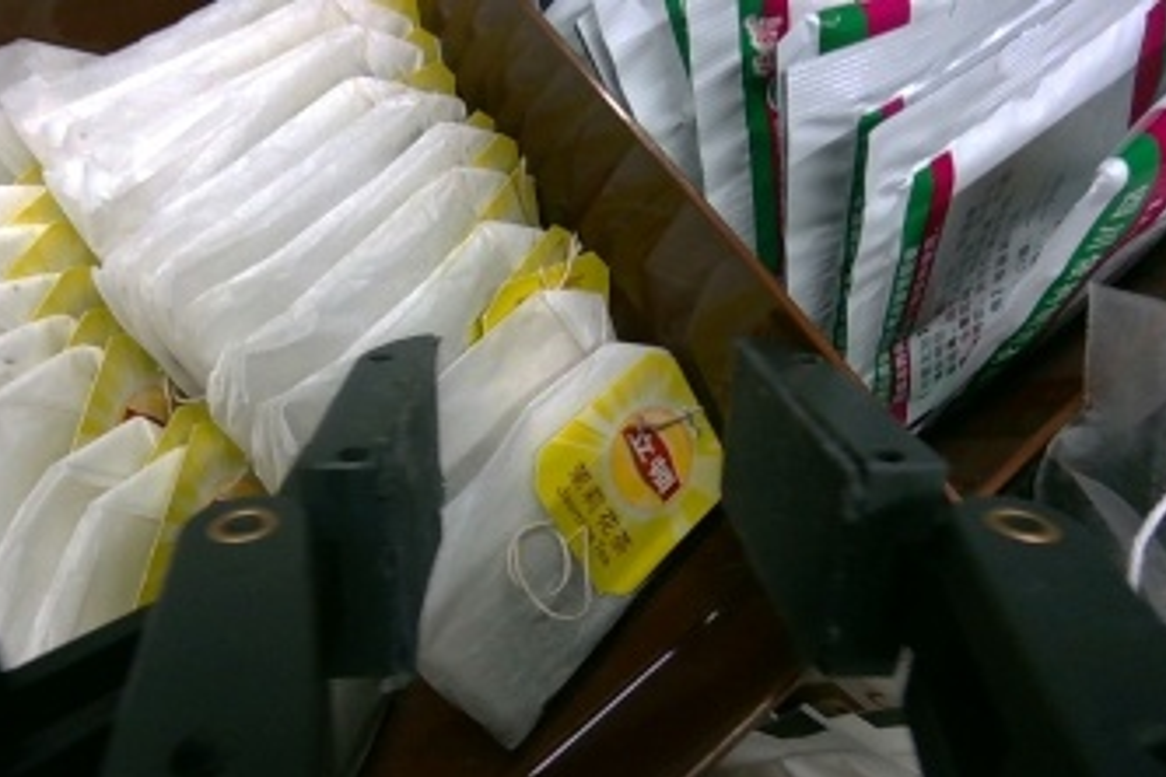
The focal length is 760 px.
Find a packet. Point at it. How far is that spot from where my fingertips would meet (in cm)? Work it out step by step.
Where the fingertips would meet: pixel (601, 463), depth ≈ 11.2 cm
Packet: pixel (590, 491), depth ≈ 11.0 cm
Ahead = object depth - fingertip depth = 11.0 - 11.2 = -0.2 cm
Right of the fingertips ≈ -0.2 cm
Down from the fingertips ≈ 0.4 cm
Distance = √(ahead² + right² + down²) = √((-0.2)² + (-0.2)² + 0.4²) = 0.5 cm
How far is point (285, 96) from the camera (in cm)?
10.6
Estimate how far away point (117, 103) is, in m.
0.100
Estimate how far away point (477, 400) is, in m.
0.106
